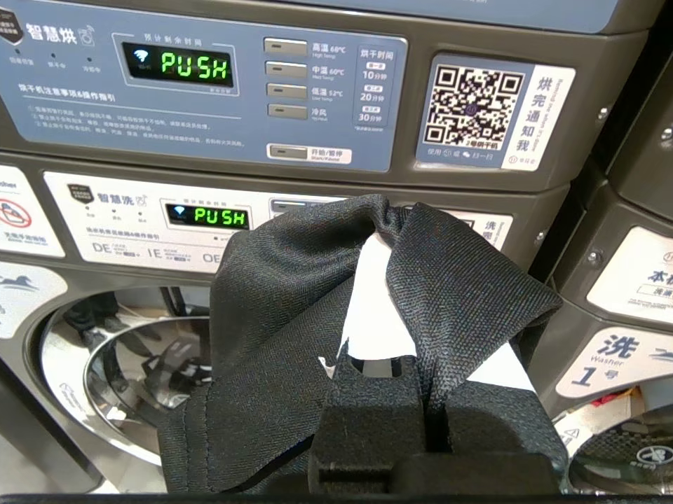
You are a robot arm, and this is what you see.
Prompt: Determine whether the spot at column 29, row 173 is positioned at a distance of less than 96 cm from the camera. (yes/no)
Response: yes

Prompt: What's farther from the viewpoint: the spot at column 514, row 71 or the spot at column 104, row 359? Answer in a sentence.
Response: Out of the spot at column 514, row 71 and the spot at column 104, row 359, the one further from the camera is the spot at column 104, row 359.

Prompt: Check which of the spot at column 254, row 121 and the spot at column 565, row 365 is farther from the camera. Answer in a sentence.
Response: As for the spot at column 254, row 121 and the spot at column 565, row 365, the farther away is the spot at column 565, row 365.

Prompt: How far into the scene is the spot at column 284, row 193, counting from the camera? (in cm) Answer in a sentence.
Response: The spot at column 284, row 193 sits 38.2 cm from the camera.

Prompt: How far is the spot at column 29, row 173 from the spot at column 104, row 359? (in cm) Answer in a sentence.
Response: The 3D distance between the spot at column 29, row 173 and the spot at column 104, row 359 comes to 31.0 cm.

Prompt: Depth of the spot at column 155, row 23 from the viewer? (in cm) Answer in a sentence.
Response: The distance between the lens and the spot at column 155, row 23 is 29.0 cm.

